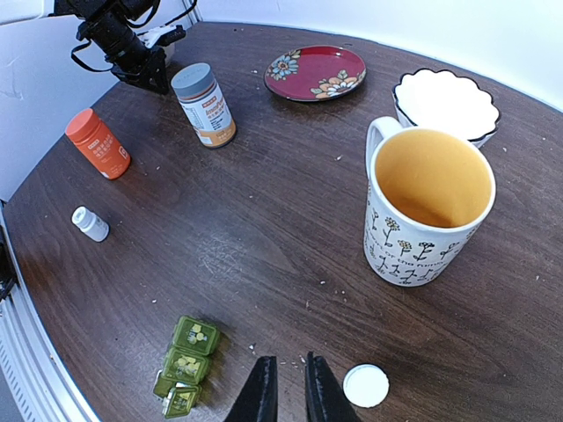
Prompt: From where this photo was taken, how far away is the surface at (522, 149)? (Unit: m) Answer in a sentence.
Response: In camera coordinates, the surface at (522, 149) has a depth of 0.308 m.

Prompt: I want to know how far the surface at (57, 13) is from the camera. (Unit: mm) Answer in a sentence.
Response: Seen from the camera, the surface at (57, 13) lies at a depth of 256 mm.

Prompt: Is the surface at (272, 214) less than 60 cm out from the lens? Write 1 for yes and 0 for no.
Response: 1

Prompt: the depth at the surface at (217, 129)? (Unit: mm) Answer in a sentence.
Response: From the lens, the surface at (217, 129) is about 370 mm away.

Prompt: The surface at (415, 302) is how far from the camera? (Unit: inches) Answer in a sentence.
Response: From the viewpoint of this photo, the surface at (415, 302) is 9.7 in away.

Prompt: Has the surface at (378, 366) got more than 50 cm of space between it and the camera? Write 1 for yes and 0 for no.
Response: 0

